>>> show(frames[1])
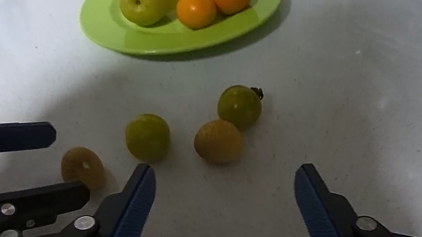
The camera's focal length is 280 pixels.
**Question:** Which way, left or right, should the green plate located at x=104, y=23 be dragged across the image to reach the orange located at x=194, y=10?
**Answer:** right

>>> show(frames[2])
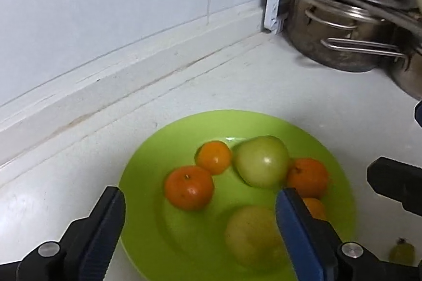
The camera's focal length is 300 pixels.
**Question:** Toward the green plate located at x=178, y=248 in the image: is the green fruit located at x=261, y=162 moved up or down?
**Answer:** down

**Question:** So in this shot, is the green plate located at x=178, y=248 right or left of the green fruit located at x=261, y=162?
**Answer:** left

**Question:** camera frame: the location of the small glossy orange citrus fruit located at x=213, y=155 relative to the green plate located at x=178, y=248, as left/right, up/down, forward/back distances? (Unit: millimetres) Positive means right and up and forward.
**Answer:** [30, 74, 46]

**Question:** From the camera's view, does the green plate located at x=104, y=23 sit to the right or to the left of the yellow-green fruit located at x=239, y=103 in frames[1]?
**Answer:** left

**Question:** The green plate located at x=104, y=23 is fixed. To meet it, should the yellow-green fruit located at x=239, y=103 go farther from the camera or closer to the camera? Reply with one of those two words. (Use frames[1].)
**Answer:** farther

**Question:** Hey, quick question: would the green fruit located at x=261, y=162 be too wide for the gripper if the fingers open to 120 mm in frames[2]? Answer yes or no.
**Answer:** no

